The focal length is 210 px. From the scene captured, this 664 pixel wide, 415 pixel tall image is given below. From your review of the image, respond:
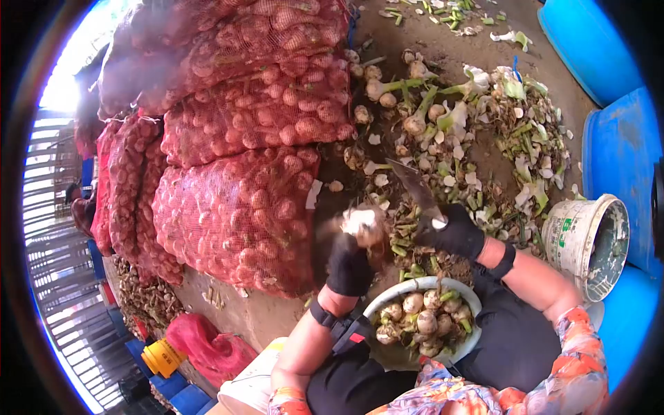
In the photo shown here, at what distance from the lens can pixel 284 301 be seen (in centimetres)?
63.2

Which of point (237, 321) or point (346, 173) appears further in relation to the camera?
point (237, 321)

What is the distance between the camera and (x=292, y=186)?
472mm

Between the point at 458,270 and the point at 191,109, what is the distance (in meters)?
0.885

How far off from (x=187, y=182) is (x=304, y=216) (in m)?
0.386

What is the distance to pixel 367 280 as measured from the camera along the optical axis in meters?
0.291

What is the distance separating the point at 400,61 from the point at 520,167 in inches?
17.47

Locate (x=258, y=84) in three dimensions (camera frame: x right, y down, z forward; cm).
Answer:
(-21.5, -31.0, 42.1)

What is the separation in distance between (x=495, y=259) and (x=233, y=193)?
53.7 centimetres

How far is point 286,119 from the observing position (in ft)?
1.488

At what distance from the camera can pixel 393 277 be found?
550 millimetres

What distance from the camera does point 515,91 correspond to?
0.349 meters

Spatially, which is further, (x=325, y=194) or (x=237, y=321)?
(x=237, y=321)

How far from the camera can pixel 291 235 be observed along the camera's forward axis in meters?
0.464

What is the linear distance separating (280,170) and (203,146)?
0.885 feet

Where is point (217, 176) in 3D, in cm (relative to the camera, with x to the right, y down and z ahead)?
(-33.5, -8.8, 47.2)

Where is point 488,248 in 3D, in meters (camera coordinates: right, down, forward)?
(0.211, 0.056, 0.261)

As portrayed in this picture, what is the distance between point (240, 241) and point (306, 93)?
0.367 m

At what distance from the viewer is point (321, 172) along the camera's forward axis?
0.570m

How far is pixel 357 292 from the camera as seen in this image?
28.7 centimetres
